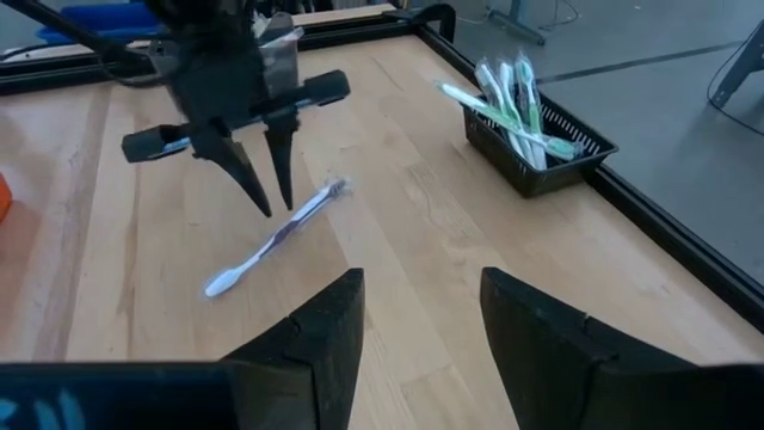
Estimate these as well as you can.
1. The black bin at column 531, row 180 vs. the toothbrush at column 221, row 282 — which is nearer the gripper?
the toothbrush
